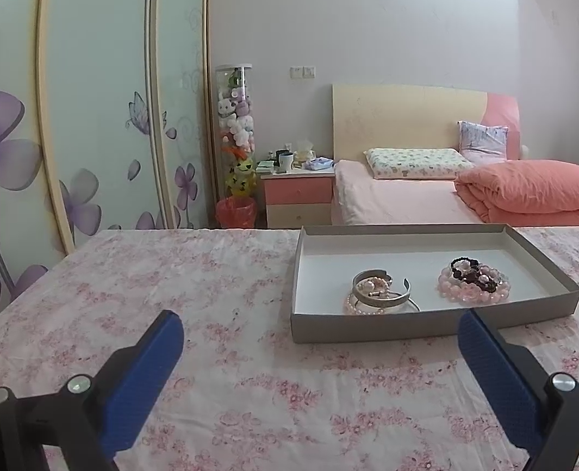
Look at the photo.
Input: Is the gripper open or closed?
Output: Wide open
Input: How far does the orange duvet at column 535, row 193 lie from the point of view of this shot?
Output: 110.5 centimetres
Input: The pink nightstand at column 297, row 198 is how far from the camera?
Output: 215.9 centimetres
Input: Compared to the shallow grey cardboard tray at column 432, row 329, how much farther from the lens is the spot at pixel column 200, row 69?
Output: 179.4 centimetres
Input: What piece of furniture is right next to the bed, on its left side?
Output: A pink nightstand
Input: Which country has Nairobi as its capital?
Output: Nairobi is the capital of Kenya.
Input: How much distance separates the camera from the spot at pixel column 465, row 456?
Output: 17.3 centimetres
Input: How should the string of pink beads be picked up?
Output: Pinch it gently and lift it slowly so that the string doesn't snag or snap.
